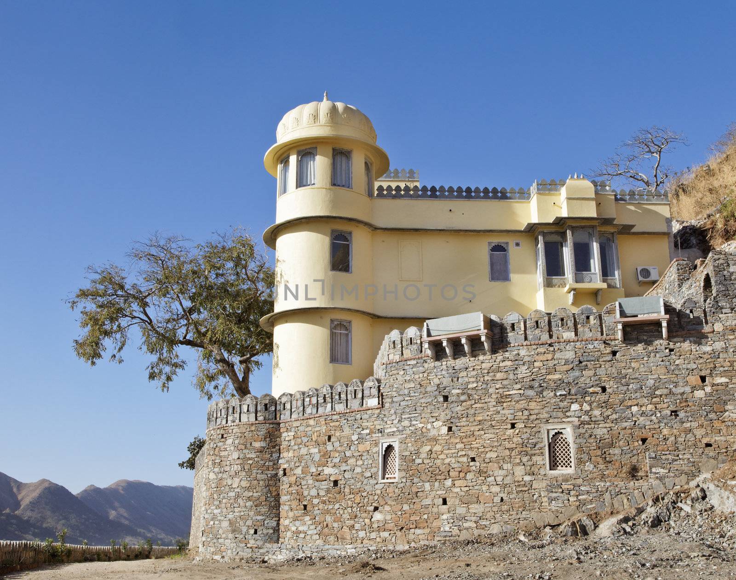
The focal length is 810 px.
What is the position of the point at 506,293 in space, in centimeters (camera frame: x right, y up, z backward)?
(396, -10, -2317)

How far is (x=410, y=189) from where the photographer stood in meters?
24.1

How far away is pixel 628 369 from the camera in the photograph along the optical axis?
15.9 metres

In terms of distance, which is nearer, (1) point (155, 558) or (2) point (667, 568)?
(2) point (667, 568)

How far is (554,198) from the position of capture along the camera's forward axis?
77.6 feet

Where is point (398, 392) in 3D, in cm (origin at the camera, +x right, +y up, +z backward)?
(66, -222, -1759)

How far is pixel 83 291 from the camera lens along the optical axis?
25484mm

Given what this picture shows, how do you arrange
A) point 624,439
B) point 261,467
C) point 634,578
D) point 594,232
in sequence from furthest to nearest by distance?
point 594,232
point 261,467
point 624,439
point 634,578

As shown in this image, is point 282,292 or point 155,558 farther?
point 155,558

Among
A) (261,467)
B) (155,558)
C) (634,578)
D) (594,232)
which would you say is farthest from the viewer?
(155,558)

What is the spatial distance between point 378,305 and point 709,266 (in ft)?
30.0

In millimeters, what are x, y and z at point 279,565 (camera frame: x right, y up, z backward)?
(-1875, -5878, -17266)

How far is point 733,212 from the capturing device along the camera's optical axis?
81.1 feet

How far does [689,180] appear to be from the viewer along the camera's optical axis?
111 ft

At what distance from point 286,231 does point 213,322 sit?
4.24 metres

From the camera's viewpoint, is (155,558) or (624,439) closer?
(624,439)

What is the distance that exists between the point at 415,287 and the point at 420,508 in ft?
25.9

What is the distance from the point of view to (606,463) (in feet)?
50.7

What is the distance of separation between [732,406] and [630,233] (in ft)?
30.4

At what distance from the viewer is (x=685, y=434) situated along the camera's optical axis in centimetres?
1533

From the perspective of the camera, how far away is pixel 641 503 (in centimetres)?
1498

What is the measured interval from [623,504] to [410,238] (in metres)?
10.6

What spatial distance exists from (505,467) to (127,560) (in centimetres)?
1729
